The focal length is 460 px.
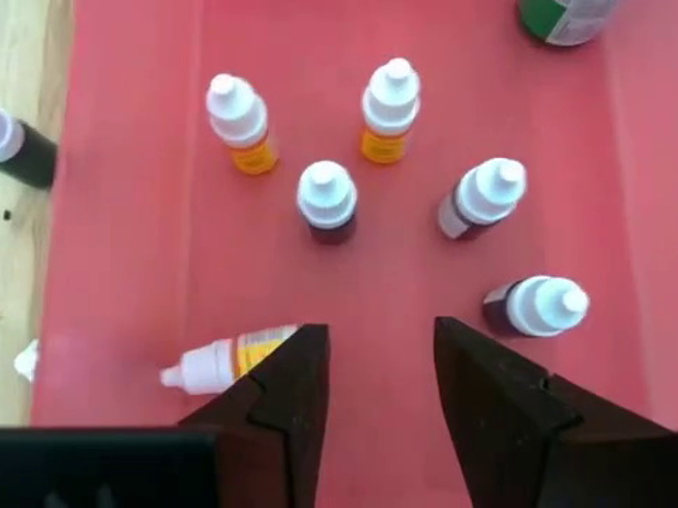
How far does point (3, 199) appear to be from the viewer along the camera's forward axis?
0.172m

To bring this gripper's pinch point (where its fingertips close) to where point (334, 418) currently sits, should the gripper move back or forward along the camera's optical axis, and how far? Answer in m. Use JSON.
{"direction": "forward", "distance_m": 0.044}

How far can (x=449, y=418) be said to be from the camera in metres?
0.095

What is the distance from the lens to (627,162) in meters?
0.174

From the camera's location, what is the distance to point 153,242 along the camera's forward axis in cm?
16.8

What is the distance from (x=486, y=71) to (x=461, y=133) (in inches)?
1.17

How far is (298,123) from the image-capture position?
0.578ft

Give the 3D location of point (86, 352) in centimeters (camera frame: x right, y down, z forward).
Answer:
(-8.9, 3.5, 16.0)

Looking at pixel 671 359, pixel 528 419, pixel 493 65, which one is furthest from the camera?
pixel 493 65

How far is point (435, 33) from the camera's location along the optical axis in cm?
18.6

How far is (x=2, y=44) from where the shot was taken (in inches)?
7.27

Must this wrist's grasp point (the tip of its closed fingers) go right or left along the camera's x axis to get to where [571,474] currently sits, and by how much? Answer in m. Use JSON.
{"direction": "right", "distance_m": 0.018}

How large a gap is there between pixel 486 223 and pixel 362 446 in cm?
8.3

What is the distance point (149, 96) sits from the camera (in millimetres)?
179

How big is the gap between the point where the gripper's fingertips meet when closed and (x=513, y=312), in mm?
44

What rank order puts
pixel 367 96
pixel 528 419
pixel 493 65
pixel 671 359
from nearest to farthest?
pixel 528 419 → pixel 367 96 → pixel 671 359 → pixel 493 65

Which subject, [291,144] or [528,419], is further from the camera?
[291,144]

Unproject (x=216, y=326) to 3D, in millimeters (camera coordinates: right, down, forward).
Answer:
(-43, 26, 161)

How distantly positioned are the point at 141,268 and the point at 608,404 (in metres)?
0.151

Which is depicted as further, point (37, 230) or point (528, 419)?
point (37, 230)

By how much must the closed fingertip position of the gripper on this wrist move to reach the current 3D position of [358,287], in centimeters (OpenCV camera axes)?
(-0.4, -0.7, 5.4)

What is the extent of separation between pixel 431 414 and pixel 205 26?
0.174 meters

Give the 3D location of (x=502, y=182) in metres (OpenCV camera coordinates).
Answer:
(0.045, -0.019, 0.124)

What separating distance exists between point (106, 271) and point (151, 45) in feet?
0.307

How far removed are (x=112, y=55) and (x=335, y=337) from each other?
14.5 centimetres

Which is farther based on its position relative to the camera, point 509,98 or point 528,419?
point 509,98

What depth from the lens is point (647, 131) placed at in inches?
6.94
